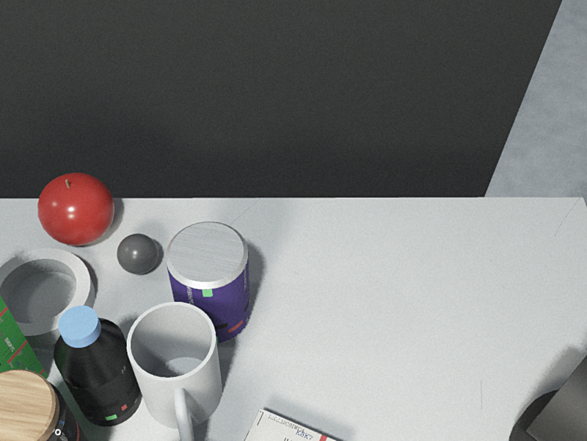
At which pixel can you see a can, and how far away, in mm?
(212, 275), 587 mm

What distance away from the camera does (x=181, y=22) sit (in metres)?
0.89

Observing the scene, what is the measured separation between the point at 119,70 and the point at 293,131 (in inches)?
10.91

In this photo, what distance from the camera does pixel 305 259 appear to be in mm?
734

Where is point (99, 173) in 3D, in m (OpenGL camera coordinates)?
(-0.324, 0.078, -1.120)

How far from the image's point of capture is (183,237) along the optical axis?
0.61 metres

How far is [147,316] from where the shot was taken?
0.57m

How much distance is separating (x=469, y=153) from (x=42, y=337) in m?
0.74

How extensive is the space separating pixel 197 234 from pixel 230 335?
11.3 centimetres

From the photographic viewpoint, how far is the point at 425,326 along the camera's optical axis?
68.7 cm

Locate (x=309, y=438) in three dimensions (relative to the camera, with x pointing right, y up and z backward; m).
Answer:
(0.014, -0.189, -0.583)

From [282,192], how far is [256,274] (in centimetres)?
46.4

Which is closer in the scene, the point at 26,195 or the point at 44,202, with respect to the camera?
the point at 44,202

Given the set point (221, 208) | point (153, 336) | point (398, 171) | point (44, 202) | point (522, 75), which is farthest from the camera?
point (398, 171)

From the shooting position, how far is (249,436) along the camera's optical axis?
583 millimetres

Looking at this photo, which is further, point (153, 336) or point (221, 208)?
point (221, 208)

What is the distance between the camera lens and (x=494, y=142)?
1090 mm

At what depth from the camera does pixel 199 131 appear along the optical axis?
105.1 centimetres
